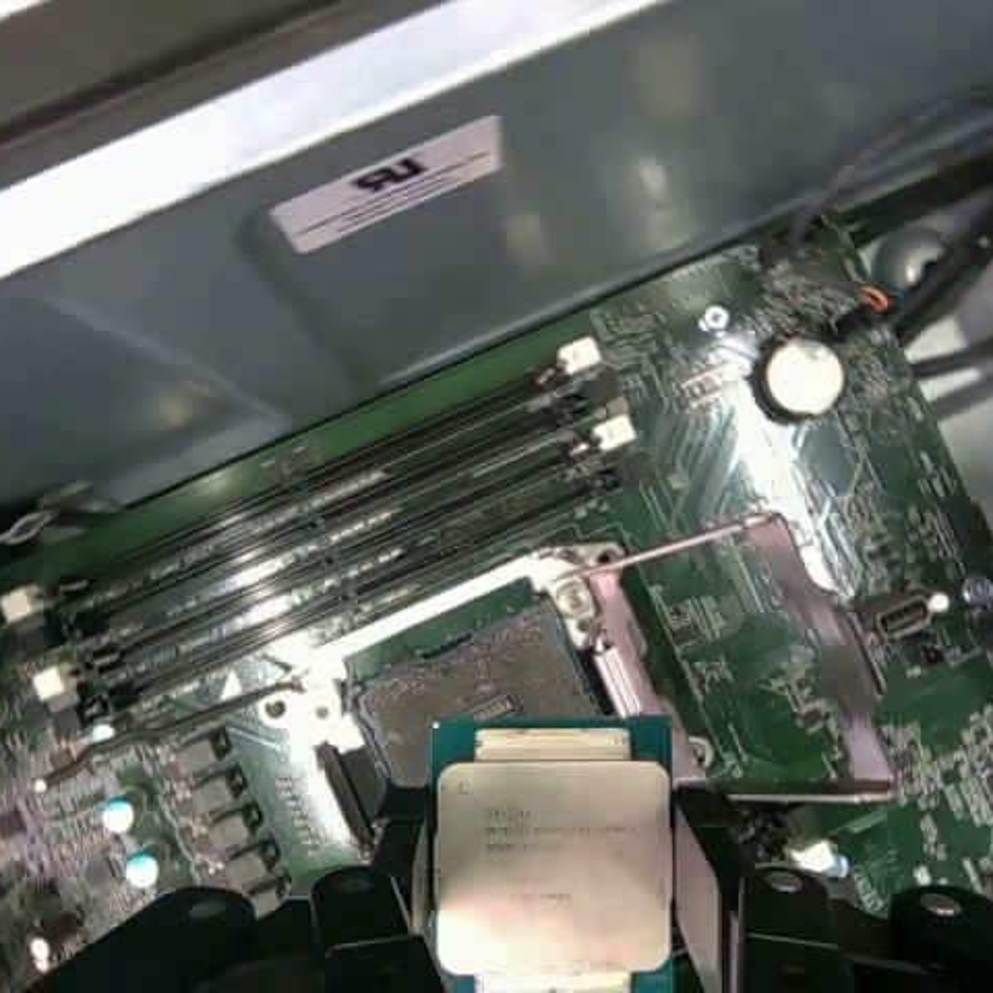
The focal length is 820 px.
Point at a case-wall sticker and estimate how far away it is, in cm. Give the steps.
Pixel: (387, 183)
Endpoints: (282, 232), (501, 139)
Size in the image = sqrt((501 - 282)**2 + (232 - 139)**2) = 238 px
Actual size ~ 3.1 cm
Depth = focal length * actual size / size in the image = 820 * 3.1 / 238 = 10.7 cm
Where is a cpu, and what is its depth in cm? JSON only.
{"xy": [549, 859], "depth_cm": 14.8}
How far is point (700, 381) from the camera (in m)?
0.219
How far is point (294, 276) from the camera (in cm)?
12.1
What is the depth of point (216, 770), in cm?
21.2
